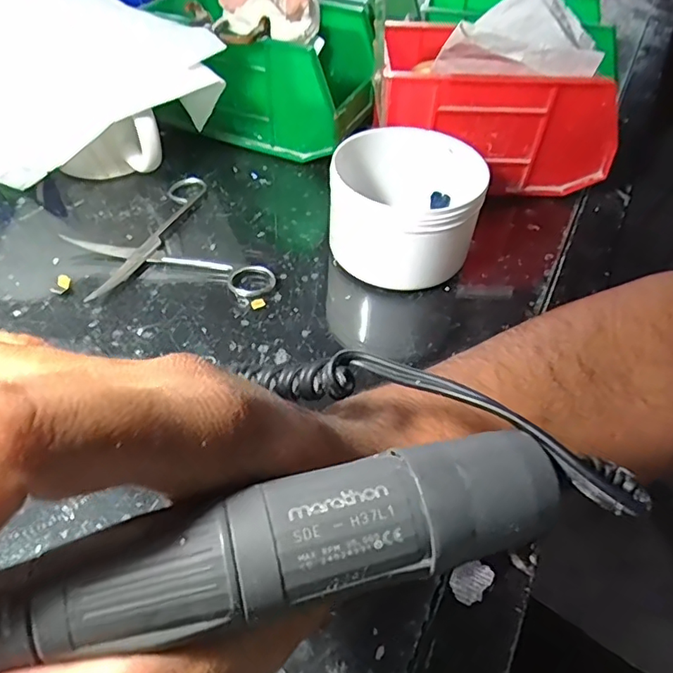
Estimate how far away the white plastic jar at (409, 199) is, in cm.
33.9
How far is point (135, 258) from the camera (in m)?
0.345
